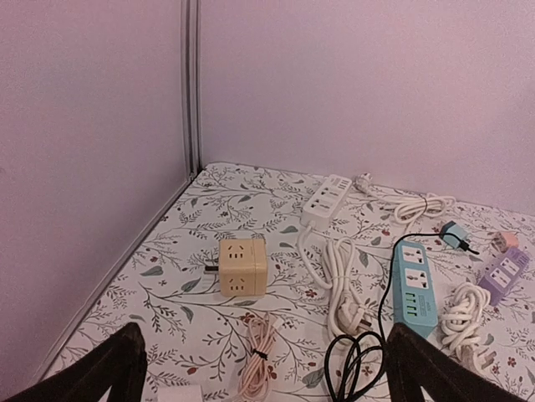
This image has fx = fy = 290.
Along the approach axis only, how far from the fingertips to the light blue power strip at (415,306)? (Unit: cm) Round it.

16 cm

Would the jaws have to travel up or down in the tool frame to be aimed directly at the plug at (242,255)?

down

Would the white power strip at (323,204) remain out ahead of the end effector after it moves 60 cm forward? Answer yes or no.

no

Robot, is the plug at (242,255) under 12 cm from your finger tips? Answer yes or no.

no

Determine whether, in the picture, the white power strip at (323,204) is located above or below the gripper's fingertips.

above

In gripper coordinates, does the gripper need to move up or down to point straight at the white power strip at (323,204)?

down

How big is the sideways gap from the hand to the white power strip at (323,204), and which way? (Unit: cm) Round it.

right 10 cm

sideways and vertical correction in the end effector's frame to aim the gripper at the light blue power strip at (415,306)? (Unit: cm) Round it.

right 19 cm / down 16 cm

